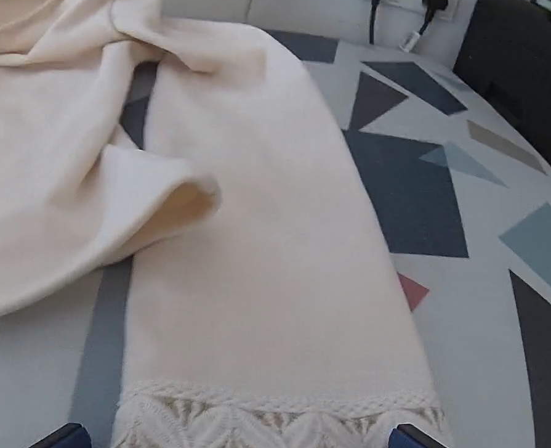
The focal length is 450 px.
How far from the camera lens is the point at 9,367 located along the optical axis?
0.155 meters

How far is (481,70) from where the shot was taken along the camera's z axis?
550 millimetres

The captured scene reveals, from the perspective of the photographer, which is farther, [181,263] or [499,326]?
[499,326]

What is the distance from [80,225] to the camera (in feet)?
0.672

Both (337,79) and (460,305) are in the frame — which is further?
(337,79)

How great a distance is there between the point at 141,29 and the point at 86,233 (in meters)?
0.236

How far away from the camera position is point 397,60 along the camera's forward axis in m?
0.564

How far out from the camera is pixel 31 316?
0.176 m

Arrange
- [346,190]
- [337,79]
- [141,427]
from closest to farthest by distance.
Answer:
1. [141,427]
2. [346,190]
3. [337,79]

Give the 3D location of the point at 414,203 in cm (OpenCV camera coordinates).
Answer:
(9.1, -1.6, 29.6)

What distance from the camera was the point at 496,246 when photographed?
28.1 cm

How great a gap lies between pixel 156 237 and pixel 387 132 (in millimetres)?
240

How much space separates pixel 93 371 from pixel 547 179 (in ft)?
1.379

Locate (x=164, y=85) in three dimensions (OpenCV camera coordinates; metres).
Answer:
(-0.083, -0.110, 0.342)

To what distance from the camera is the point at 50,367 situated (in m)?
0.159

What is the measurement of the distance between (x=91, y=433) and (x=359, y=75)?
43.8 centimetres

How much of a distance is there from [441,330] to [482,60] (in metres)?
0.477

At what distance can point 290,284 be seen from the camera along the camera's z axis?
18.3 centimetres

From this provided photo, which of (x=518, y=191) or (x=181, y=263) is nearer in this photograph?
(x=181, y=263)

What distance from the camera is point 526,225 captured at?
31.3 cm

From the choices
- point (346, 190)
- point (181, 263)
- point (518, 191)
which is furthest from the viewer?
point (518, 191)

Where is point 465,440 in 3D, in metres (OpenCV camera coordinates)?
(0.082, 0.086, 0.167)

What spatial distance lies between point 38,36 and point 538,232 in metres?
0.447
